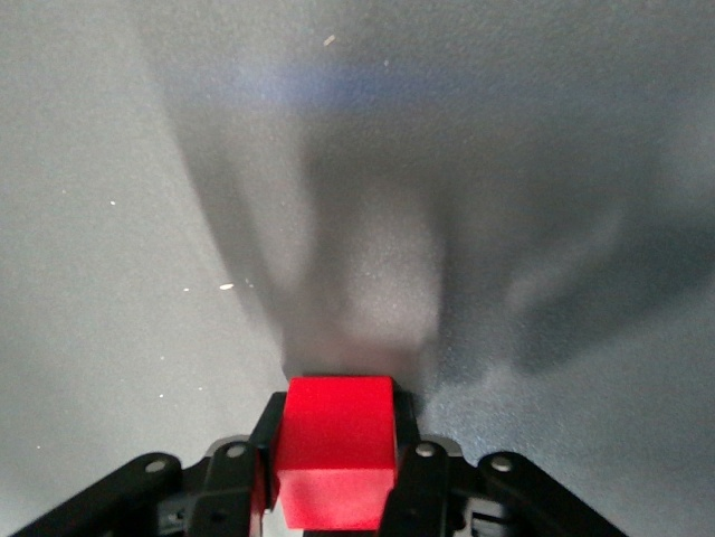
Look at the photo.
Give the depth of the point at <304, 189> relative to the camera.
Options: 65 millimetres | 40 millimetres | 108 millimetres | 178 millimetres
108 millimetres
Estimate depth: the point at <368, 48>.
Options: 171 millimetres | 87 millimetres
87 millimetres
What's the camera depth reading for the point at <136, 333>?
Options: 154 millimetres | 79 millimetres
154 millimetres
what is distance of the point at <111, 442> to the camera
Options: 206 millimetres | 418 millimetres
206 millimetres
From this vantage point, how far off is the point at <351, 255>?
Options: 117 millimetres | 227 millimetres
117 millimetres
